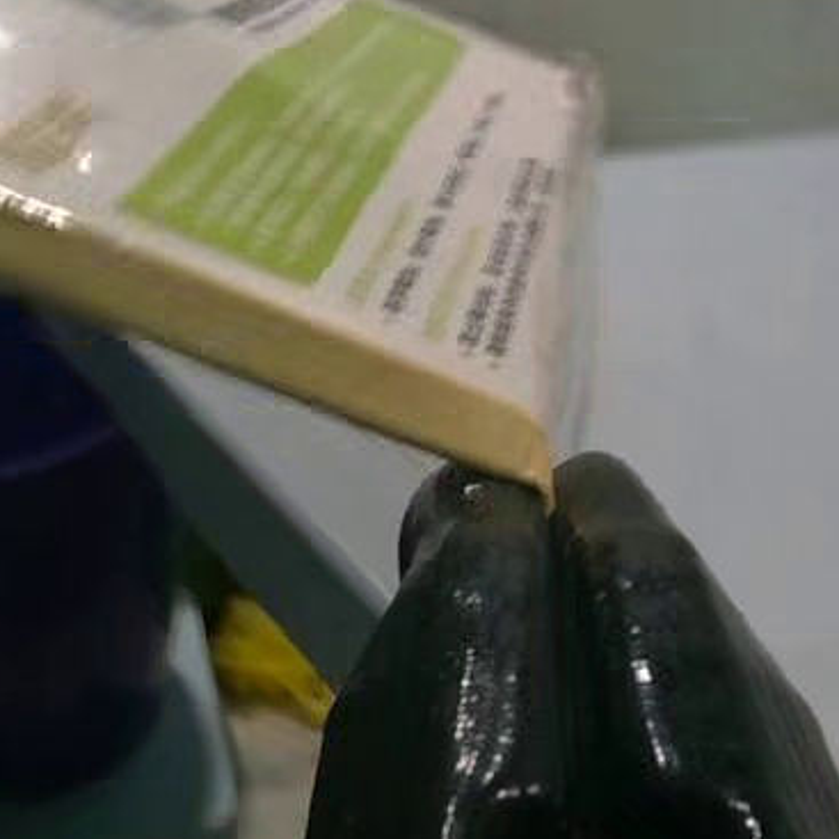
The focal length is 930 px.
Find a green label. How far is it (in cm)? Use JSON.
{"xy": [277, 170], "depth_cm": 11.2}
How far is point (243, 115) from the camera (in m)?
0.120
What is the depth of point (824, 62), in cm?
87.5
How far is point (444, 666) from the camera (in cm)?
6.2
